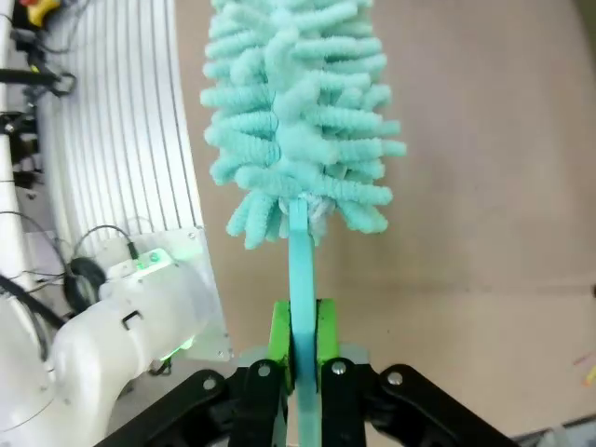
From this vantage point, how far off is pixel (400,103), in centimetres? Number only.

27.5

Guess how far pixel (148,168) is from the lens. Report lengths in centimetres. Number only.

51.6

Pixel (229,314) — depth, in centimetres? Number only.

36.9

What's the distance to pixel (462,180) from the camera position, in centimetres? Number only.

27.4

Please report the distance between the lens and pixel (575,322). Report lengths in centimetres. Number only.

26.3

